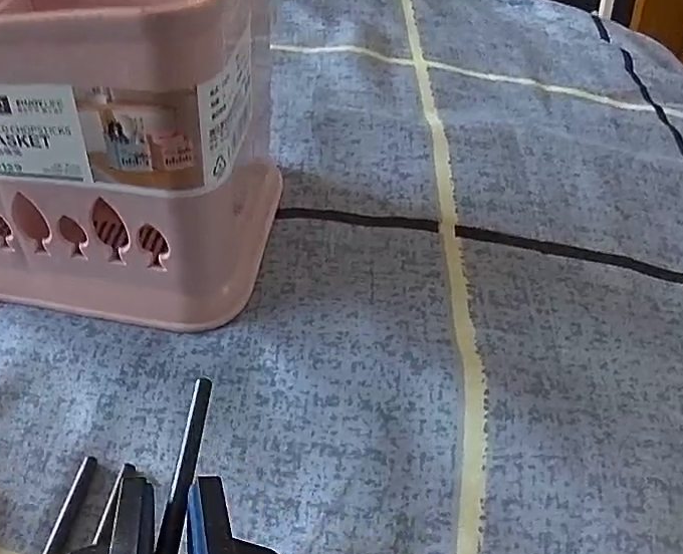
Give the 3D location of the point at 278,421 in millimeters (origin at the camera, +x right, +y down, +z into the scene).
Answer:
(-18, 42, 177)

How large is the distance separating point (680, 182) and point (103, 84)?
28.7 centimetres

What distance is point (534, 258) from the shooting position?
0.780 ft

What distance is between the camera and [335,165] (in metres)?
0.267

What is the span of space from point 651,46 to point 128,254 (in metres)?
0.445

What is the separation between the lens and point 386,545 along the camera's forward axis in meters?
0.152

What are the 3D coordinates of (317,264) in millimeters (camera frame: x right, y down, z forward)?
(-8, -4, 225)

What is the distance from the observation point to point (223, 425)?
17.3cm

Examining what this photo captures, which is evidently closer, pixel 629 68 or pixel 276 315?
pixel 276 315

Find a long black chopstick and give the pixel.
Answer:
[193, 418]

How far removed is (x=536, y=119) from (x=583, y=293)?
0.128 metres

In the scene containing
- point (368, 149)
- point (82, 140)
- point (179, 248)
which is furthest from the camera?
point (368, 149)

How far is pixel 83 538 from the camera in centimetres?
14.3

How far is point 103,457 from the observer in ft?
0.531

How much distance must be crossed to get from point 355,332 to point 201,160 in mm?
76

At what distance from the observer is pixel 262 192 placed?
23.3 cm

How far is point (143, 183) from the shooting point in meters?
0.163

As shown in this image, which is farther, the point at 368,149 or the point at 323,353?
the point at 368,149
